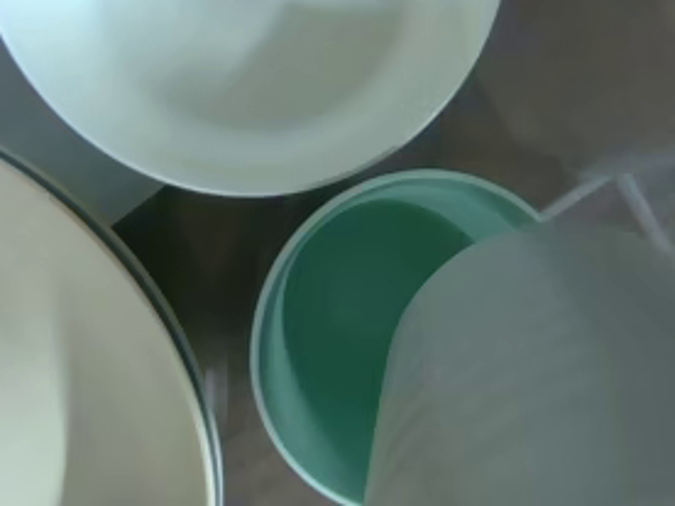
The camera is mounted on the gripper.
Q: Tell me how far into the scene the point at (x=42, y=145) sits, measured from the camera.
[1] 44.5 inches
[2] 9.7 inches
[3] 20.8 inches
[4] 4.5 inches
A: [2]
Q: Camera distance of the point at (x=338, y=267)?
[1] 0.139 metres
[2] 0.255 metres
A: [2]
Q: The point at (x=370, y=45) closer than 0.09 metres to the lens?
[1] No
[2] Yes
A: [1]
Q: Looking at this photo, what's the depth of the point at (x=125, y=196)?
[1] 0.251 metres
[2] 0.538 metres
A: [1]
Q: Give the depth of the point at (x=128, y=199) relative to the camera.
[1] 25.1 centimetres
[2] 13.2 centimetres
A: [1]
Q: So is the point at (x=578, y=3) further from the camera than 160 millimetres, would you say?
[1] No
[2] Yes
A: [2]
